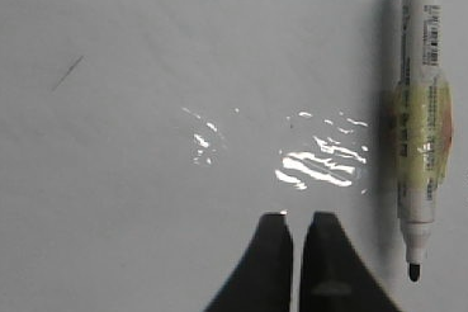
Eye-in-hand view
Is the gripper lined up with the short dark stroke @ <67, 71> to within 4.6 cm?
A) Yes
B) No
B)
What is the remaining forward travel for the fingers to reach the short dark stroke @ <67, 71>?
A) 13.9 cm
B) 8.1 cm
A)
